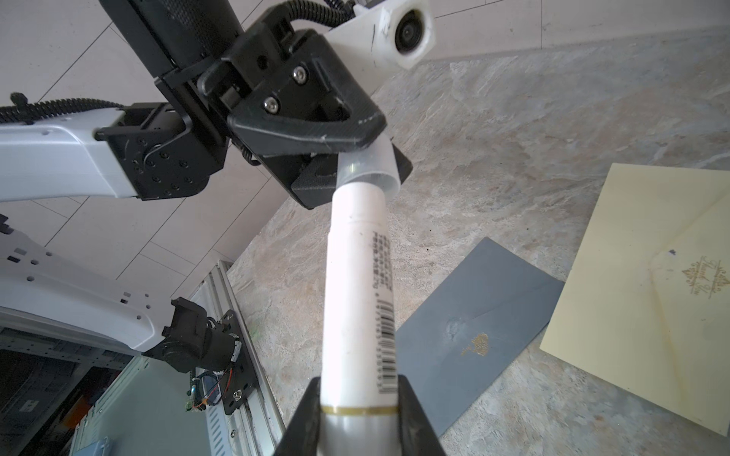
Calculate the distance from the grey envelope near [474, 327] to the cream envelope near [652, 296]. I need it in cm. Roughly 15.0cm
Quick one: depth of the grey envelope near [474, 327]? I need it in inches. Roughly 11.5in
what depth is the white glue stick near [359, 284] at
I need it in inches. Roughly 3.2in
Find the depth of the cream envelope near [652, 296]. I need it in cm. Roughly 22.7cm
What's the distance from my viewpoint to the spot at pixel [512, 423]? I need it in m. Roughly 0.239m
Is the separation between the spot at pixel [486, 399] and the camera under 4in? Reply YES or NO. NO
